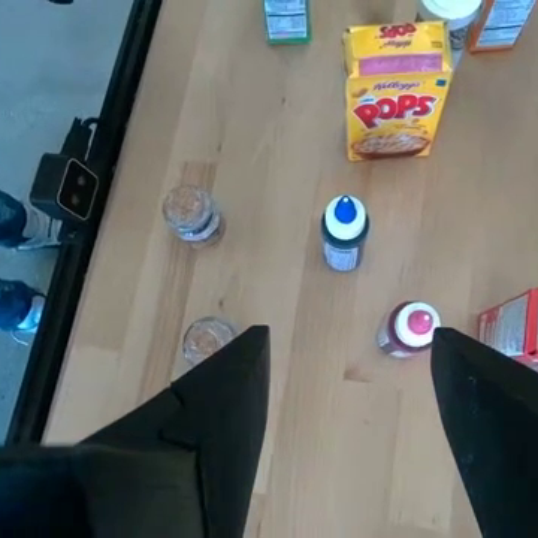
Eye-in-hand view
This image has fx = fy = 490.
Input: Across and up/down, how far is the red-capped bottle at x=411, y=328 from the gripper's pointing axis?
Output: right: 2.1 inches; down: 3.4 inches
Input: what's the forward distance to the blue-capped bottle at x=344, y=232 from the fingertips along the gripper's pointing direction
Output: approx. 8.5 inches
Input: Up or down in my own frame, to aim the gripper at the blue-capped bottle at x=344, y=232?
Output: down
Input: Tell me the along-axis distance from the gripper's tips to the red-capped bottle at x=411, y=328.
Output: approx. 6.9 inches
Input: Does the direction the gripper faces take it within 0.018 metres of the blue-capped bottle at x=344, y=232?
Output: no
